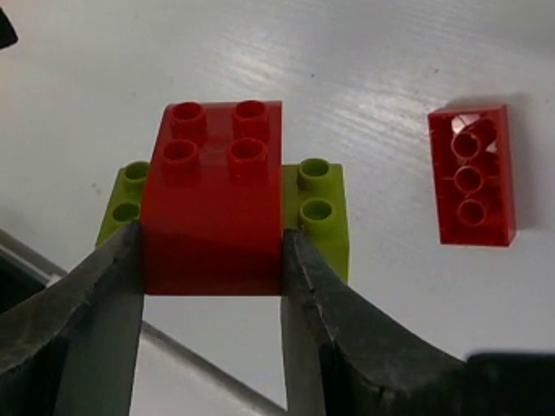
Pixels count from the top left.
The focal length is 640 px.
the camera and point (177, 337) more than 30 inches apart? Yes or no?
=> No.
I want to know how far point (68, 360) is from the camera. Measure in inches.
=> Around 3.2 inches.
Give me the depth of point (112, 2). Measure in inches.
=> Around 15.6 inches.
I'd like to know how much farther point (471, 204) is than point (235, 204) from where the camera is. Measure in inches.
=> Around 6.4 inches.
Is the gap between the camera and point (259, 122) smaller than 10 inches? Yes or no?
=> Yes.
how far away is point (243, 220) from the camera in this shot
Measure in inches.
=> Around 5.5 inches.
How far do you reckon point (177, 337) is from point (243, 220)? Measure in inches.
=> Around 13.2 inches.
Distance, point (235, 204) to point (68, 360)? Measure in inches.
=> Around 2.6 inches.
